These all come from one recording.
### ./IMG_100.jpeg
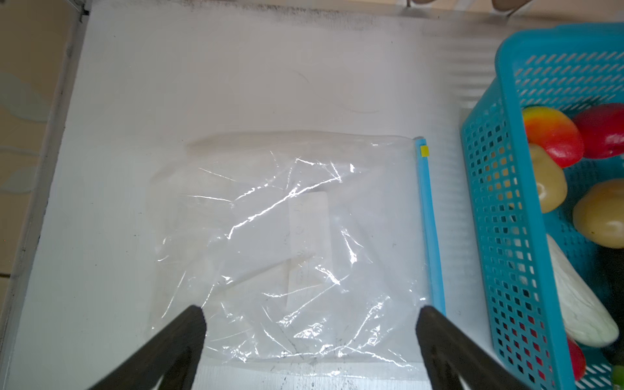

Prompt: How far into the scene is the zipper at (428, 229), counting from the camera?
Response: About 27.5 cm.

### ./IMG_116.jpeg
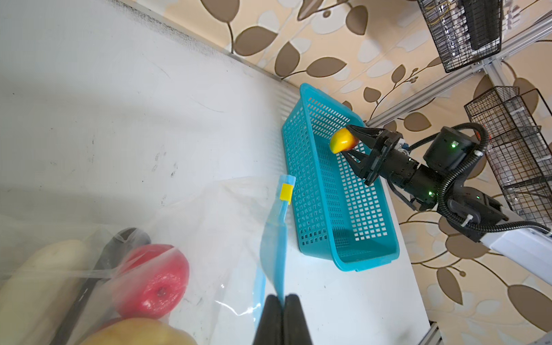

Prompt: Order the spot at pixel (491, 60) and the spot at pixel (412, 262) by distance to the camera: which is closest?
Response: The spot at pixel (491, 60).

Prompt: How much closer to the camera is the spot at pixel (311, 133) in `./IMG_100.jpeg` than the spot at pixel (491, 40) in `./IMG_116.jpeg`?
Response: 11.1 cm.

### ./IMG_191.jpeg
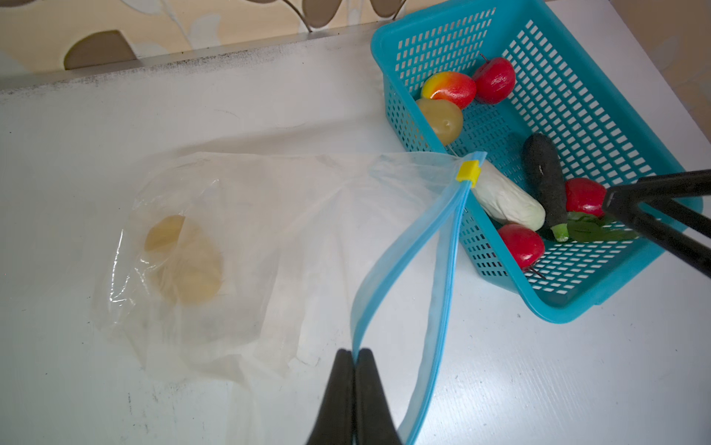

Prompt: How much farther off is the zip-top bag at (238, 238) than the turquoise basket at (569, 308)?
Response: About 8.9 cm.

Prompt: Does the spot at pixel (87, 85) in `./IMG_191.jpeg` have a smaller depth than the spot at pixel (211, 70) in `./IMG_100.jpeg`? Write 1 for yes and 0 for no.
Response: 0

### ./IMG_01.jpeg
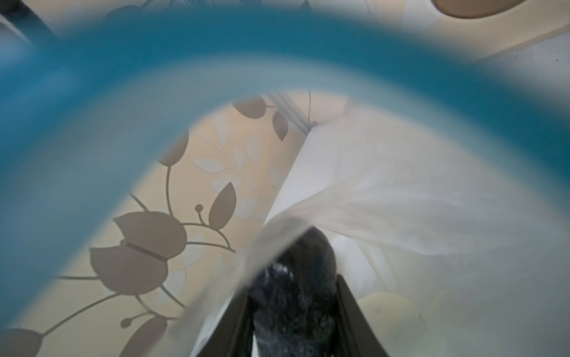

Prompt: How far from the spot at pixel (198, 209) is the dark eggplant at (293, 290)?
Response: About 45.9 cm.

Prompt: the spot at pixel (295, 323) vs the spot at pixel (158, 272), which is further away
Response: The spot at pixel (158, 272).

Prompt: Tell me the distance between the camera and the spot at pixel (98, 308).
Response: About 36.5 cm.

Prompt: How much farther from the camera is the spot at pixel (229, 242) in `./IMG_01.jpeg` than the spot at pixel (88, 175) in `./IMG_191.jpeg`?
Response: 19.0 cm.

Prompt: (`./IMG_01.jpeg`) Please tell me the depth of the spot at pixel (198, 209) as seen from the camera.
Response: About 46.9 cm.

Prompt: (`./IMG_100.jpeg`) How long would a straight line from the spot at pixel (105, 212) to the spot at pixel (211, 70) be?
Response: About 22.1 cm.

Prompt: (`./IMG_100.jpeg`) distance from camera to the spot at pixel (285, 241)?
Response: About 27.0 cm.

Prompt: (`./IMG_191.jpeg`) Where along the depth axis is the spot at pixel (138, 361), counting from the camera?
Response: About 26.9 cm.

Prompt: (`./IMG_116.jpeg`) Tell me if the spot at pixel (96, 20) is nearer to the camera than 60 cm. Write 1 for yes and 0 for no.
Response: 1

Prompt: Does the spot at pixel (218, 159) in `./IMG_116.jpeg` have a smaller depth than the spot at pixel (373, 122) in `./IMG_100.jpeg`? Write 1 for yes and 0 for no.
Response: 0

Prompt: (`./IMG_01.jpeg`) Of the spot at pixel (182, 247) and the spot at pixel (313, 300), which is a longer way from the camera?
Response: The spot at pixel (182, 247).

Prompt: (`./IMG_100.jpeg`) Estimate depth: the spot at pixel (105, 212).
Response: About 27.1 cm.

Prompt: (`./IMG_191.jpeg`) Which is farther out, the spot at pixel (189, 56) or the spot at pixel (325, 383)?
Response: The spot at pixel (189, 56).

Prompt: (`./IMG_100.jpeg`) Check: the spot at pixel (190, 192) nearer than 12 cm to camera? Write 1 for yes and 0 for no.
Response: 0

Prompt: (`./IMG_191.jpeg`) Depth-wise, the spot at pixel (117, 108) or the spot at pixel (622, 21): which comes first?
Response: The spot at pixel (117, 108).

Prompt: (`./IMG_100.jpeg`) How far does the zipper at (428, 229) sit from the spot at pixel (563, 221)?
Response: About 18.2 cm.

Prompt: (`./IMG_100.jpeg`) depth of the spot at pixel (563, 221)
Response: About 28.3 cm.

